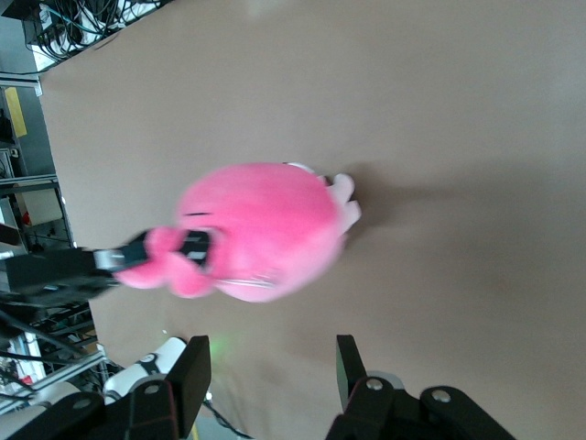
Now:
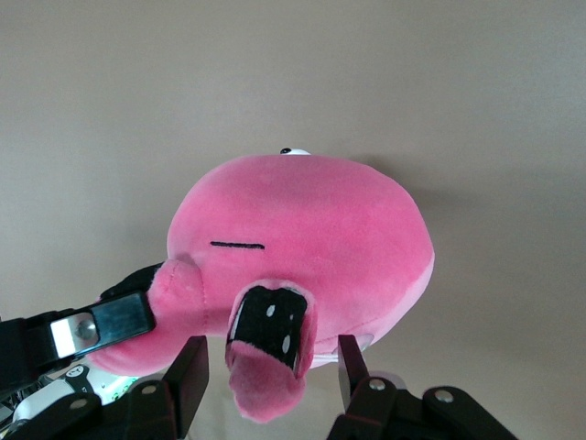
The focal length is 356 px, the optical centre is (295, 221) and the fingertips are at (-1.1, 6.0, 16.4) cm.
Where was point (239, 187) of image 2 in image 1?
[208, 182]
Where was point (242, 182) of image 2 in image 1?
[211, 180]
